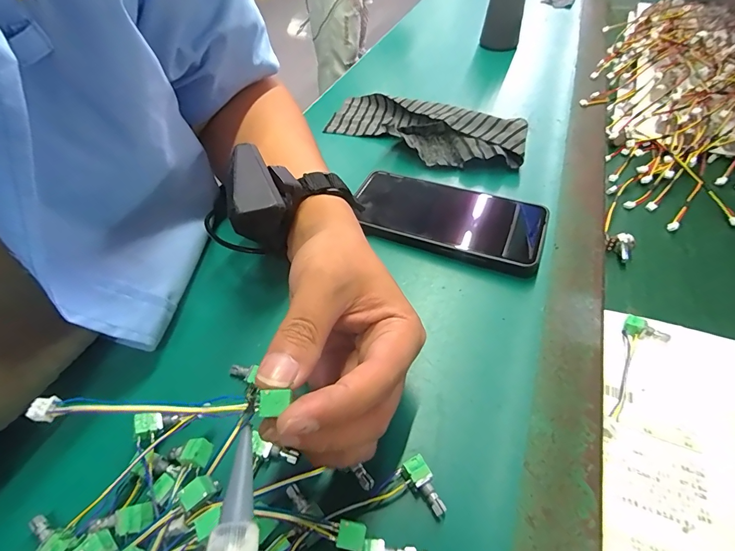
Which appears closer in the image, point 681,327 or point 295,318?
point 295,318

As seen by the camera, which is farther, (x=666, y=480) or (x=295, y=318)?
(x=666, y=480)

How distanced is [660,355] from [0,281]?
1.328ft

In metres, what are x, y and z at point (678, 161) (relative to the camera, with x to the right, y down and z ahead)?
(0.315, -0.115, 0.390)

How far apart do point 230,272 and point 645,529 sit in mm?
305

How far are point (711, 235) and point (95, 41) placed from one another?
47.0 cm

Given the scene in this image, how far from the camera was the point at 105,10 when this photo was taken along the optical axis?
173 millimetres

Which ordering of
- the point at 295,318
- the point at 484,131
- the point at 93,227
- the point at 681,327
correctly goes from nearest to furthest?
the point at 295,318, the point at 93,227, the point at 681,327, the point at 484,131

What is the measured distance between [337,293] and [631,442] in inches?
7.77

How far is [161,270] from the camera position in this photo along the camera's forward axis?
266mm

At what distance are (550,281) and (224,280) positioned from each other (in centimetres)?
25.0

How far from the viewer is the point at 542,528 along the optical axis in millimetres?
192

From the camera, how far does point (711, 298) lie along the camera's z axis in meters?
0.30

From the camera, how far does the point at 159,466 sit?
20.6cm

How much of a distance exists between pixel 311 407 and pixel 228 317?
0.541 ft

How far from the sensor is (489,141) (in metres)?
0.38

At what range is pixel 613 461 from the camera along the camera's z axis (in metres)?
0.22

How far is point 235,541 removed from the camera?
112mm

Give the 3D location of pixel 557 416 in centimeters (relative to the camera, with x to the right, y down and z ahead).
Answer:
(11.2, 8.4, 22.7)

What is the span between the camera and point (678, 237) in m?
0.34

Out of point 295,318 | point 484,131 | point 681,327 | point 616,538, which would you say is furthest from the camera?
point 484,131

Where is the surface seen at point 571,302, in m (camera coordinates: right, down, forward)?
(0.149, 0.020, 0.281)

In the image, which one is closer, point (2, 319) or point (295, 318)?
point (295, 318)
